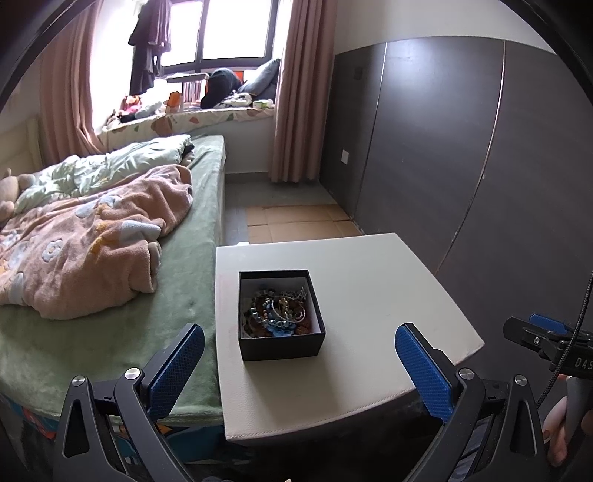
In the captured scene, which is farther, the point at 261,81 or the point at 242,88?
the point at 242,88

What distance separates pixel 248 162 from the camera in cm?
174.1

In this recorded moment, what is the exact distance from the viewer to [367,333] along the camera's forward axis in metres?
0.329

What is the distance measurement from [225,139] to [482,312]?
1.910m

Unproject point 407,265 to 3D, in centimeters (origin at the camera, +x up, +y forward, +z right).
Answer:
(-1.7, 46.1, 23.9)

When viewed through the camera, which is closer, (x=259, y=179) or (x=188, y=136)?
(x=188, y=136)

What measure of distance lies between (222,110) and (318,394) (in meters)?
1.839

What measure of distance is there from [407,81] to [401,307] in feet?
3.407

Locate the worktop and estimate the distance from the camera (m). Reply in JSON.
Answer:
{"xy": [388, 293], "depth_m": 0.398}

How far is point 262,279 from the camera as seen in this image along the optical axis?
0.338 metres

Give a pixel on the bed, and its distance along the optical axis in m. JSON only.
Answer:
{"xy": [142, 346], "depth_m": 0.262}

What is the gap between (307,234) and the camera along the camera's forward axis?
132.6cm

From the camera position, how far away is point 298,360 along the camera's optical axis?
0.939ft

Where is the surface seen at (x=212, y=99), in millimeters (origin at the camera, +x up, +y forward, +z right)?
(1331, 1484, -719)

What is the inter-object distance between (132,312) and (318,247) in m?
0.390

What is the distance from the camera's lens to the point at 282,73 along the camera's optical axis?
1206 mm

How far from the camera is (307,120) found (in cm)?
151.9

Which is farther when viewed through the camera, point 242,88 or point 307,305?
point 242,88

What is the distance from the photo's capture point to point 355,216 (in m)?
1.442
